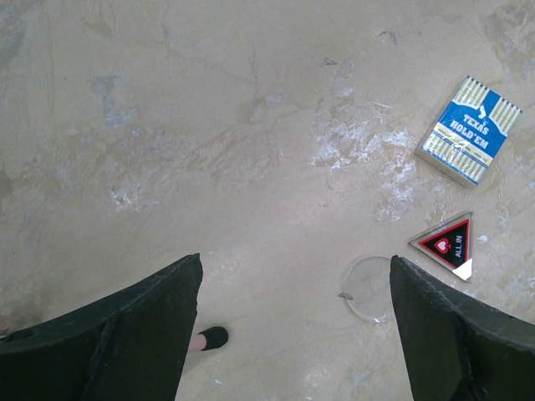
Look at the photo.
How far does the hand have to reach forward to get level with the triangular marker at pixel (443, 242)? (in meters)

0.125 metres

Is the gripper more to the left than the triangular marker at pixel (443, 242) is? Yes or no?

yes

